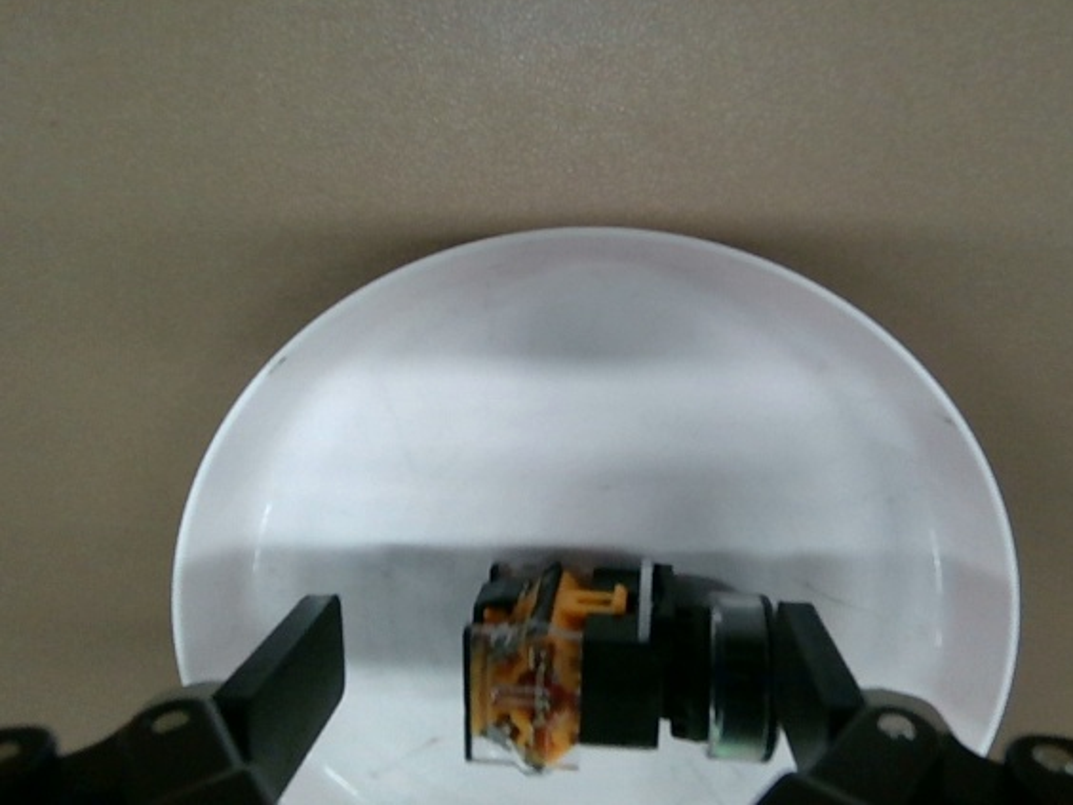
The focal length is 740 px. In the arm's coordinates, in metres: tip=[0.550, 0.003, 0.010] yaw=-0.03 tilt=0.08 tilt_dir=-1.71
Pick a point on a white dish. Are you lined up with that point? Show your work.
White dish: at (643, 394)
Spot straight below the gripper: (564, 619)
Gap right in the picture ≈ 0.019 m
Gap up in the picture ≈ 0.048 m
Picture right, in the arm's axes = (cos(yaw), sin(yaw)) = (cos(-0.03), sin(-0.03)) = (1.000, -0.030)
Picture up, in the arm's axes = (-sin(yaw), cos(yaw)) = (0.030, 1.000)
Move = gap right × picture right + gap up × picture up = 0.019 × (1.000, -0.030) + 0.048 × (0.030, 1.000) = (0.020, 0.047) m
Target = tip + move = (0.550, 0.003) + (0.020, 0.047) = (0.570, 0.050) m
Distance to move = √(0.020² + 0.047²) = 0.051 m
Lined up (within 0.02 m)? 0.051 ≥ 0.02, so no
